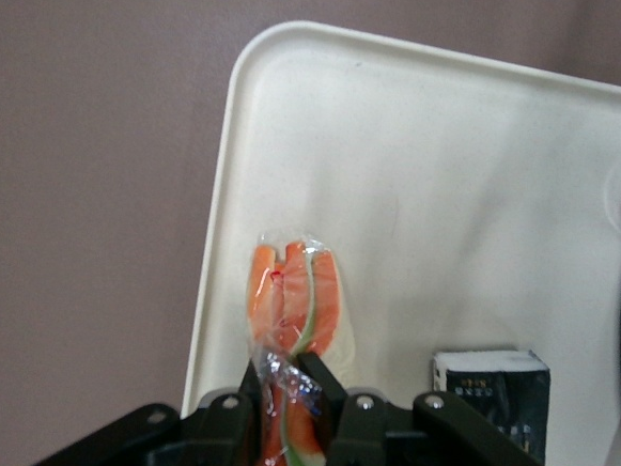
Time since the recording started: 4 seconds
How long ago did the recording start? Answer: The recording started 4 seconds ago.
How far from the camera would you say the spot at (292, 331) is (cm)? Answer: approx. 15.6cm
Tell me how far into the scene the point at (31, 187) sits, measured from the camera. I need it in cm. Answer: approx. 21.5cm
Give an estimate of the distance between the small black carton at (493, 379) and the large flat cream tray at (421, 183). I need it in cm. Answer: approx. 10.3cm
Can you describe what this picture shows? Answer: A black gripper is over a cream tray on a brownish surface, with an orange-red item in clear plastic between its jaws and a small black-and-white pack to the right.
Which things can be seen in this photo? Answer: There is a cream tray, an orange-red item in clear wrapping, a small black-and-white pack and a black gripper.
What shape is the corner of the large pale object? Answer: Rounded
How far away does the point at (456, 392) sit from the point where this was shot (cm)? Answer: approx. 20.0cm
